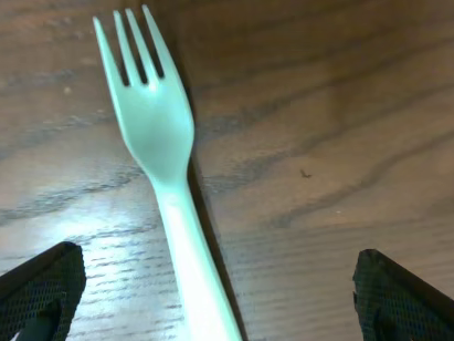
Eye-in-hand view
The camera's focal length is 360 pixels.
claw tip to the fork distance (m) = 0.060
